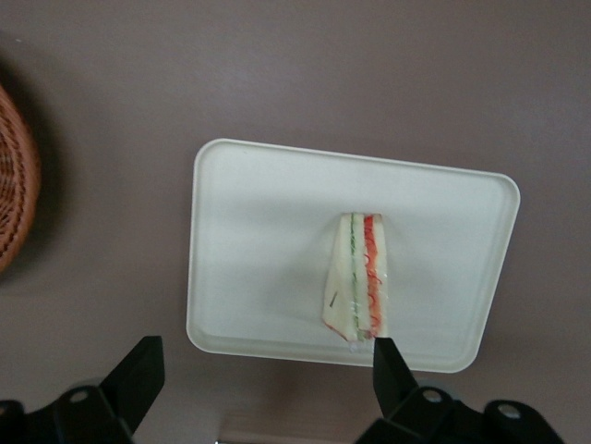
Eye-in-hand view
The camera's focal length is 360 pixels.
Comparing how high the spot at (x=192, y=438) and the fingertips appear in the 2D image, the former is lower.
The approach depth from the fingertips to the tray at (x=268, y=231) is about 26.6 cm.
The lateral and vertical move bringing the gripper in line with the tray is 2.2 cm left and 0.3 cm up.
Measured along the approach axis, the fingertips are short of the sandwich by 20.9 cm.
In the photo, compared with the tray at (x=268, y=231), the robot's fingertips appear lower.
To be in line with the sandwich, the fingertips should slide 7.7 cm right.
